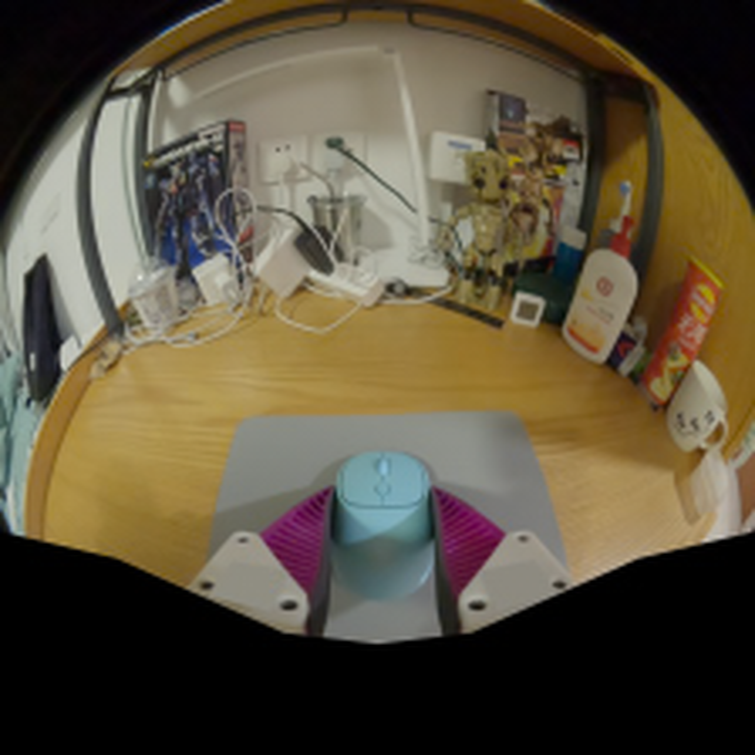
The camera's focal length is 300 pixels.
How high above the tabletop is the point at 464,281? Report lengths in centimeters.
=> 3.2
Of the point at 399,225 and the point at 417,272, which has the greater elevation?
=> point at 399,225
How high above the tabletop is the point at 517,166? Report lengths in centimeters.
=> 21.4
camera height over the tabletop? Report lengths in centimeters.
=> 20.5
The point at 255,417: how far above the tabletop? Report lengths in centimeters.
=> 0.0
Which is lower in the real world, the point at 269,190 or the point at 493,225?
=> point at 493,225
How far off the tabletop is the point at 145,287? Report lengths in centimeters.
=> 7.6
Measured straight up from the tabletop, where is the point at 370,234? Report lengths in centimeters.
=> 4.9
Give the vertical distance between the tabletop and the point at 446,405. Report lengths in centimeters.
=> 0.0
